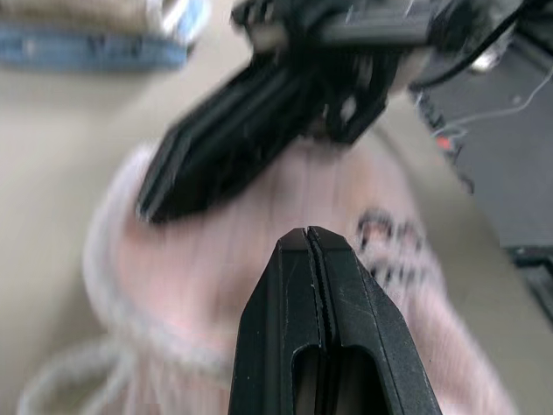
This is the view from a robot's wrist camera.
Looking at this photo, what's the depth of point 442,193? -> In this image, the depth of point 442,193 is roughly 18.6 cm.
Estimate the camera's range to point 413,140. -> The range from the camera to point 413,140 is 22.2 cm.
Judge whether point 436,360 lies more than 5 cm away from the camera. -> yes
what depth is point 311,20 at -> The photo places point 311,20 at a depth of 10.9 cm.
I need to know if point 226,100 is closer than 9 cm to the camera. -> no
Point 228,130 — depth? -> The depth of point 228,130 is 11.1 cm.
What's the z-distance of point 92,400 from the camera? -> The depth of point 92,400 is 10.9 cm.
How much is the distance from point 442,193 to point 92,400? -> The distance from point 442,193 to point 92,400 is 18.3 cm.
